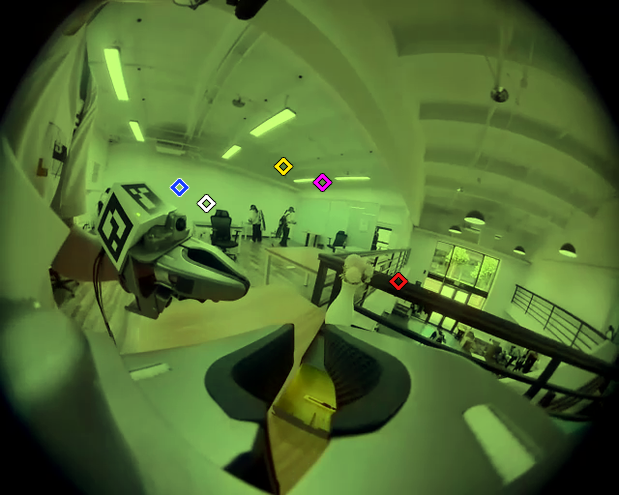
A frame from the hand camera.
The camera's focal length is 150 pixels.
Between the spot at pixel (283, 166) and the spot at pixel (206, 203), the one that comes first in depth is the spot at pixel (206, 203).
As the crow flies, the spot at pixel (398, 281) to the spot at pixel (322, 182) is six hundred five centimetres.
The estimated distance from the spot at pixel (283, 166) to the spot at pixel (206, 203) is three hundred fifty-four centimetres.
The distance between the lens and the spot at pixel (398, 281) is sixty-six centimetres.
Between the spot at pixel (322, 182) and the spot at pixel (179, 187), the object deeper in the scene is the spot at pixel (322, 182).
